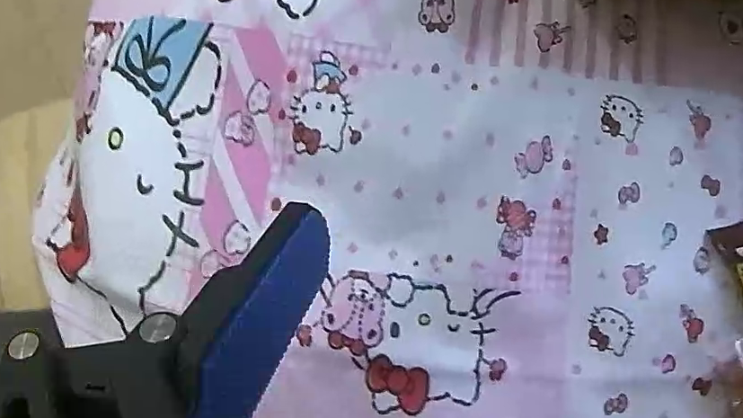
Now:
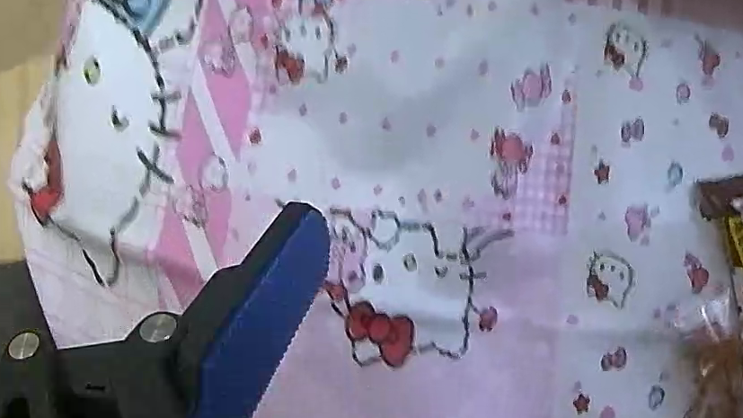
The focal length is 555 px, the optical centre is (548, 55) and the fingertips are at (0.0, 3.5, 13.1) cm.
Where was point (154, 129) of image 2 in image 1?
[178, 196]
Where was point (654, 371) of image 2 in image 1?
[654, 414]
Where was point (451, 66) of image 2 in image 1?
[458, 138]
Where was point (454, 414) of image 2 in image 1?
out of view
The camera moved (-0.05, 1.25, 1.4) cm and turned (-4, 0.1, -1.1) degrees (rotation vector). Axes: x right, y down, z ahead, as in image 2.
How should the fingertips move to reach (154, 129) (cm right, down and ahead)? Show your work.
Match in image 1: (178, 196)
Lens distortion: too large to triangulate
Depth by eye ≈ 16.6 cm
Right of the camera ≈ -14.6 cm
Down from the camera ≈ 2.7 cm
From the fingertips = (right, down, depth) - fingertips = (-14.6, 2.7, 16.6) - (0.0, 3.5, 13.1) = (-14.6, -0.8, 3.5) cm
Between the fingers? no
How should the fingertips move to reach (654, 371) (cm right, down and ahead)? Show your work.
Match in image 1: (654, 414)
Lens distortion: too large to triangulate
Depth by eye ≈ 17.3 cm
Right of the camera ≈ 3.8 cm
Down from the camera ≈ 11.3 cm
From the fingertips = (right, down, depth) - fingertips = (3.8, 11.3, 17.3) - (0.0, 3.5, 13.1) = (3.8, 7.8, 4.2) cm
Between the fingers? no
